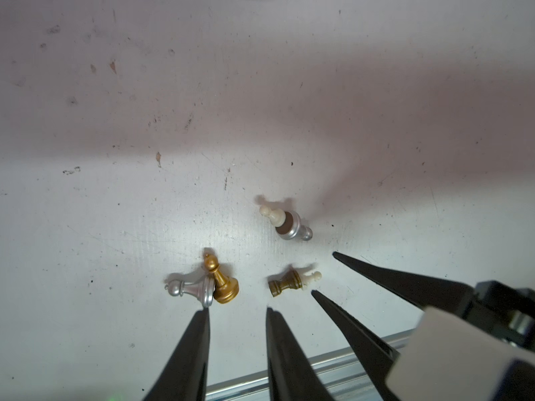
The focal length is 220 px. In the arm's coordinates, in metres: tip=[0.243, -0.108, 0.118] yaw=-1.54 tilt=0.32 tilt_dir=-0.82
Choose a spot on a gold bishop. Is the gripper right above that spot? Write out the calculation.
Gold bishop: at (221, 281)
Where the gripper would land: (205, 226)
Error right in the picture ≈ 0.010 m
Error up in the picture ≈ -0.044 m
Picture right, in the arm's axes = (cos(yaw), sin(yaw)) = (cos(-1.54), sin(-1.54)) = (0.031, -1.000)
Picture up, in the arm's axes = (-sin(yaw), cos(yaw)) = (1.000, 0.031)
Move = error right × picture right + error up × picture up = 0.010 × (0.031, -1.000) + (-0.044) × (1.000, 0.031) = (-0.044, -0.011) m
Target = tip + move = (0.243, -0.108) + (-0.044, -0.011) = (0.199, -0.119) m
Length of the move = √((-0.044)² + (-0.011)²) = 0.045 m
Lined up (within 0.02 m)? 0.045 ≥ 0.02, so no
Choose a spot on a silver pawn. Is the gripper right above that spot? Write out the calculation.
Silver pawn: at (191, 288)
Where the gripper would land: (205, 226)
Error right in the picture ≈ -0.016 m
Error up in the picture ≈ -0.050 m
Picture right, in the arm's axes = (cos(yaw), sin(yaw)) = (cos(-1.54), sin(-1.54)) = (0.031, -1.000)
Picture up, in the arm's axes = (-sin(yaw), cos(yaw)) = (1.000, 0.031)
Move = error right × picture right + error up × picture up = -0.016 × (0.031, -1.000) + (-0.050) × (1.000, 0.031) = (-0.050, 0.014) m
Target = tip + move = (0.243, -0.108) + (-0.050, 0.014) = (0.193, -0.094) m
Length of the move = √((-0.050)² + 0.014²) = 0.052 m
Lined up (within 0.02 m)? 0.052 ≥ 0.02, so no
